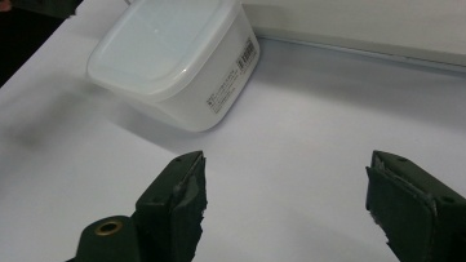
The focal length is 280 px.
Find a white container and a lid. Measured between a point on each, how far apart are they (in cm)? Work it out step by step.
White container: at (174, 57), depth: about 20.0 cm
Lid: at (151, 53), depth: about 21.3 cm
Difference across the image: about 2.3 cm
Depth difference = 21.3 - 20.0 = 1.3 cm
Distance = sqrt(difference across the image^2 + depth difference^2) = sqrt(2.3^2 + 1.3^2) = 2.6 cm
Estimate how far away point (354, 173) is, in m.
0.182
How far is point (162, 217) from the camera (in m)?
0.068
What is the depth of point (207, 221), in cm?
20.5
